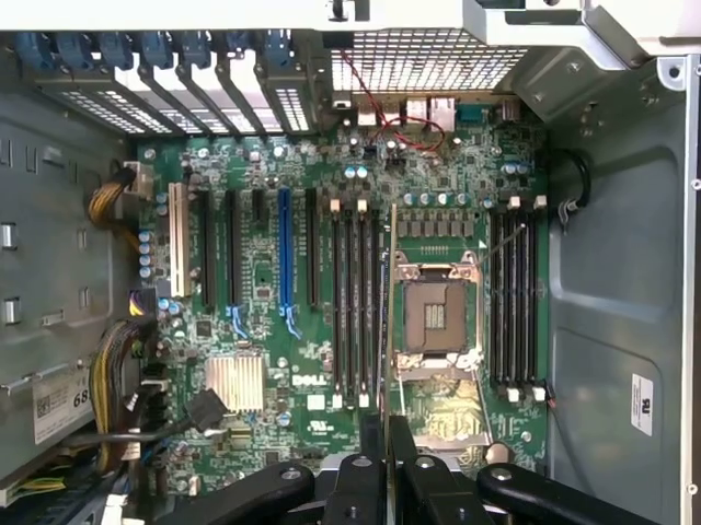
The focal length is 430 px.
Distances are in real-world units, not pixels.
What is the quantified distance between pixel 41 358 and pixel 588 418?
34.2cm

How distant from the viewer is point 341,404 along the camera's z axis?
33.5 cm

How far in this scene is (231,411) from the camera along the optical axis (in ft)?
1.106

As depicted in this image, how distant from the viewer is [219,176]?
337 millimetres

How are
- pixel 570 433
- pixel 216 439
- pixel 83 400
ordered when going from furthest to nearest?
pixel 216 439
pixel 570 433
pixel 83 400

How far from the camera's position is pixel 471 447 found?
342 millimetres

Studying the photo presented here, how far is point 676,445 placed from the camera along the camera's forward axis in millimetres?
200

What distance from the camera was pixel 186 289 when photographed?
33.1cm

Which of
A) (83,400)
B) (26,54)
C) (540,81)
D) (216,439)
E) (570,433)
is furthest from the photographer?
(216,439)

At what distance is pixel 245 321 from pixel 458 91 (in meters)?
0.233

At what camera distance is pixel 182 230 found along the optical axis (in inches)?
12.73

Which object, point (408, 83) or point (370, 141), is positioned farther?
point (370, 141)

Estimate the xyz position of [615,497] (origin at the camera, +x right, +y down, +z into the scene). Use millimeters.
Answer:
(161, 139, 258)

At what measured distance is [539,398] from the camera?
32.6 centimetres

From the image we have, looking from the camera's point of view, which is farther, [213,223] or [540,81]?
[213,223]

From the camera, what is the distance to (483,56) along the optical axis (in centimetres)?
24.5

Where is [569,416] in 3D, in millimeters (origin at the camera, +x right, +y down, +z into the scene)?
(162, 110, 315)

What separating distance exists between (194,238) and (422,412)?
0.746ft

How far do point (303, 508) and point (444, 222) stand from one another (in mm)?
266

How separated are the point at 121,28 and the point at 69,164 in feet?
0.383

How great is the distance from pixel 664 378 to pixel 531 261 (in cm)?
13.8

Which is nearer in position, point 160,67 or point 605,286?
point 160,67

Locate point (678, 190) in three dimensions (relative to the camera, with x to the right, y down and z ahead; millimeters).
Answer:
(152, -36, 197)
